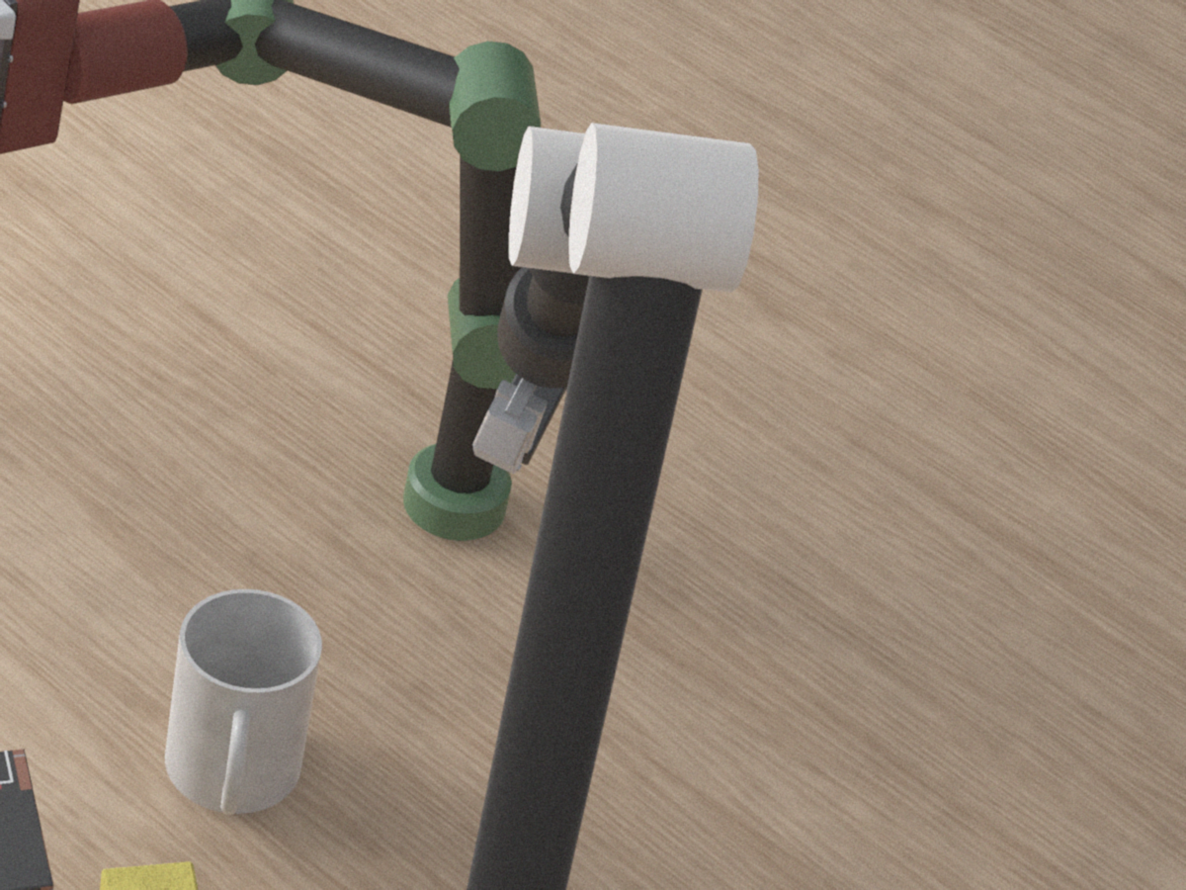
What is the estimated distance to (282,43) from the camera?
1786 mm

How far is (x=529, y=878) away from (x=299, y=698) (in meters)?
0.28

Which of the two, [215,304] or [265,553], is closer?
[265,553]

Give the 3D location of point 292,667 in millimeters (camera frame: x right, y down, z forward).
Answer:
(-191, 141, 1727)

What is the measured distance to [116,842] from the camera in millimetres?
1678

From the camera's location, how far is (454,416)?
1.88 metres

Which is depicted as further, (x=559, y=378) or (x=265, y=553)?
(x=265, y=553)

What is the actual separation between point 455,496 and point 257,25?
1.177ft

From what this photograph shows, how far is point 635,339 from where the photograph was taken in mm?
1264

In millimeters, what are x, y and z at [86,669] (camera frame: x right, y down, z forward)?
(-331, 147, 1778)

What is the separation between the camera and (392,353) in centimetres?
207.3

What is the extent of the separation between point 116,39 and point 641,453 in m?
0.60

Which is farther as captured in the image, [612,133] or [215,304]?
[215,304]

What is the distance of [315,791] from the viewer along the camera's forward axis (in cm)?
173.7

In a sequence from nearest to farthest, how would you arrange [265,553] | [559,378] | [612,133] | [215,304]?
[612,133], [559,378], [265,553], [215,304]

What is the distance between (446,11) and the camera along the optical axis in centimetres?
243.9

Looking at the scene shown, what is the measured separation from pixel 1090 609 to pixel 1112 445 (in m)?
0.20

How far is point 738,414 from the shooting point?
2.10m

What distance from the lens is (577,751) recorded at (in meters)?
1.40

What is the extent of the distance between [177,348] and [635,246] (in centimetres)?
86.9

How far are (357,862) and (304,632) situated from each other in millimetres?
148

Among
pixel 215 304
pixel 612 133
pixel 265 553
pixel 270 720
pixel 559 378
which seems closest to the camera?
pixel 612 133

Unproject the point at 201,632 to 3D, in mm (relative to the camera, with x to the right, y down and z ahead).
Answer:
(-246, 117, 1702)
